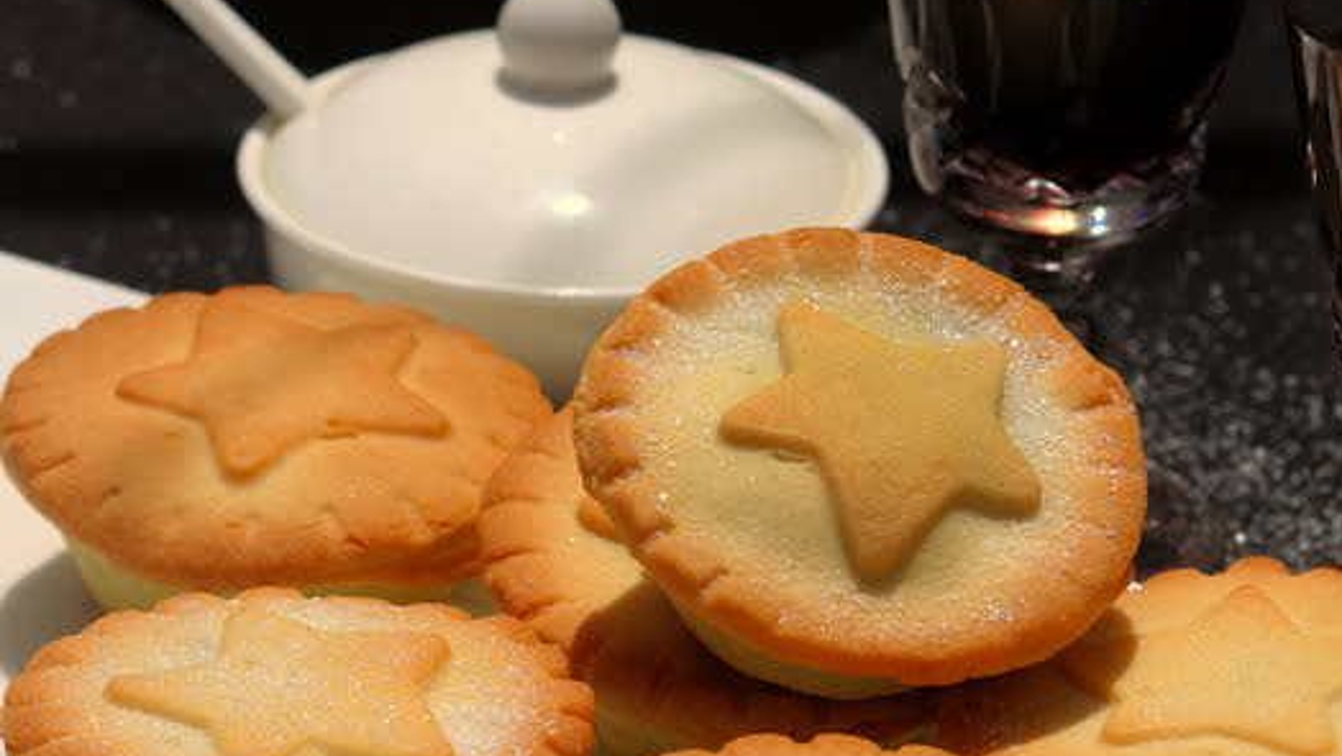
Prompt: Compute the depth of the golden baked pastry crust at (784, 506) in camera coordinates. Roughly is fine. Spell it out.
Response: forty-four centimetres

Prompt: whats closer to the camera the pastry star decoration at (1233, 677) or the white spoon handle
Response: the pastry star decoration

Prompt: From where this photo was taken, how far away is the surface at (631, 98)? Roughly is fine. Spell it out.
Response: fifty-five centimetres

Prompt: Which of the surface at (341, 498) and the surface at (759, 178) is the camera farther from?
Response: the surface at (759, 178)

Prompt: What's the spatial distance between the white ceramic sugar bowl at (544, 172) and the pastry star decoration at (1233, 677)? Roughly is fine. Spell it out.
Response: fifteen centimetres

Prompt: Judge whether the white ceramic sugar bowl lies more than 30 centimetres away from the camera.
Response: yes

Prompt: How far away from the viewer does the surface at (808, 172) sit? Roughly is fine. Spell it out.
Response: fifty-six centimetres

